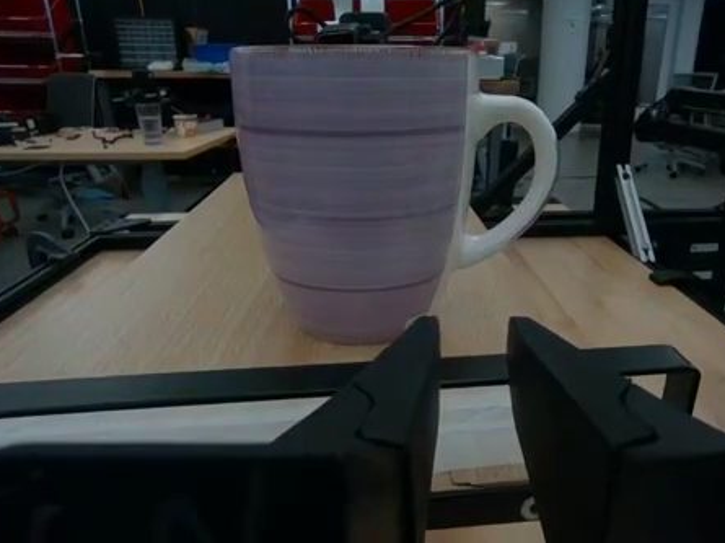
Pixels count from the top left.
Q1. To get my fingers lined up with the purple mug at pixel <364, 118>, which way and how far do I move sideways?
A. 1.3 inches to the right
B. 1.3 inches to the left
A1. B

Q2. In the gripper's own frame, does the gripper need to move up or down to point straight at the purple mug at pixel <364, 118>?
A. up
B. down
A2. A

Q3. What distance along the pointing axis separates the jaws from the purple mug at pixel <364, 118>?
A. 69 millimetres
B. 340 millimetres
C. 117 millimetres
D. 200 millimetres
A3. A

